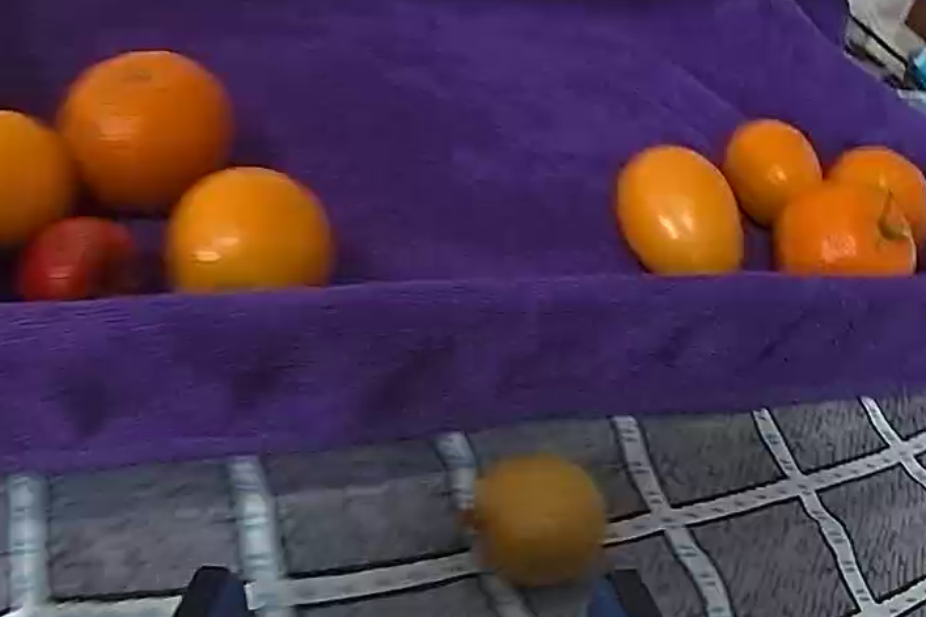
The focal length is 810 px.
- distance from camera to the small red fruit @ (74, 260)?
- About 5.7 in from the camera.
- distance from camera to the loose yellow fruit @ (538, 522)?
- About 5.3 in from the camera.
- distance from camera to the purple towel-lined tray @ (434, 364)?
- About 5.7 in from the camera.
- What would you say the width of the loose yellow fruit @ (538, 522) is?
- Best guess: 1.0 in.
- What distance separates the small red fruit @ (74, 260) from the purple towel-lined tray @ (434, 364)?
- Straight line: 2.9 in.
